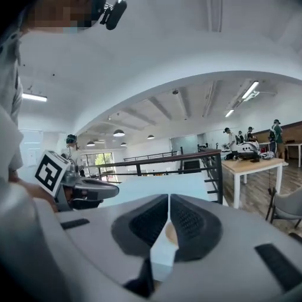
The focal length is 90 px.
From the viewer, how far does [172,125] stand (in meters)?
6.334

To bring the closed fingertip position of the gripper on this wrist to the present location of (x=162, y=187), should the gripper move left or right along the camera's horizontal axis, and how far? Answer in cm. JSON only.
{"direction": "right", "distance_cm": 8.2}

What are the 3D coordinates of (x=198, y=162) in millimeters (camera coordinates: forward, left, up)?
(5796, -3333, -889)

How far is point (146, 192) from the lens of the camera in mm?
750

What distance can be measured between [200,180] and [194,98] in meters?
4.528

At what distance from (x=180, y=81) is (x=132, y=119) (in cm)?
508.1

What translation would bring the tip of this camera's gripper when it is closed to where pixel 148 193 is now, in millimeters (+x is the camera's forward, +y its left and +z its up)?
(624, 41, -306)

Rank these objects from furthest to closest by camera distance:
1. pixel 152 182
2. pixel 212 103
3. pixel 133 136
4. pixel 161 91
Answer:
1. pixel 133 136
2. pixel 212 103
3. pixel 161 91
4. pixel 152 182

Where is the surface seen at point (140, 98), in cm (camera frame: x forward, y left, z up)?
(161.5, 22.9, 100.5)

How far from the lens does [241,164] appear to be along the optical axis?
2.724 feet

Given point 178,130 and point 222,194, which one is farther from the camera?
point 178,130

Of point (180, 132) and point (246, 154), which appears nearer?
point (246, 154)

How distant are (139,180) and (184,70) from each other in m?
1.778

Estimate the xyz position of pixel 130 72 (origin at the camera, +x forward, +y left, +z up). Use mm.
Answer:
(1602, 532, 1693)

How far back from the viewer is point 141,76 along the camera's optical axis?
1442mm

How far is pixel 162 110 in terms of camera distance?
5.147 m

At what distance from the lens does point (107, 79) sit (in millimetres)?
1988

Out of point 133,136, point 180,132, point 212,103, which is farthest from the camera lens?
point 133,136

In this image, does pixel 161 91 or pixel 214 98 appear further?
pixel 214 98

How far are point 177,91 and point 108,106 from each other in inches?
76.77

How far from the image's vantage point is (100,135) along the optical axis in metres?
6.273

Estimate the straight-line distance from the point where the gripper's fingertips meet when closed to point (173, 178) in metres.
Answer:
0.961

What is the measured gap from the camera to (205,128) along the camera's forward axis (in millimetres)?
5343

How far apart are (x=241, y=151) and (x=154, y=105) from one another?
14.964ft

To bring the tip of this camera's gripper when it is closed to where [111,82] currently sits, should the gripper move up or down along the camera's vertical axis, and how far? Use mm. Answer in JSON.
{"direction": "up", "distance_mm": 1700}

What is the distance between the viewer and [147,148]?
699.4cm

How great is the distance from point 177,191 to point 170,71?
5.640ft
